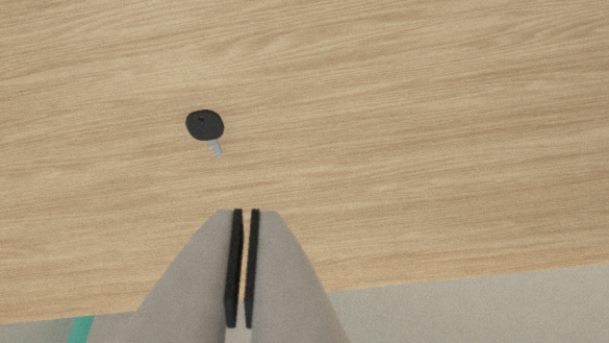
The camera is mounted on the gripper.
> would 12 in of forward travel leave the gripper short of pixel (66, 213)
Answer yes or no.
No.
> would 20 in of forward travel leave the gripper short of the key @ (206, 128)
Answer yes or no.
No.
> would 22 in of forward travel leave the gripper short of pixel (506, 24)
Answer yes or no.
No.
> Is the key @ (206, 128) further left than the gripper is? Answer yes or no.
Yes.
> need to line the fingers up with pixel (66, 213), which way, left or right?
Left.
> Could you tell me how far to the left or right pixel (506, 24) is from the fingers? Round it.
6 in right.
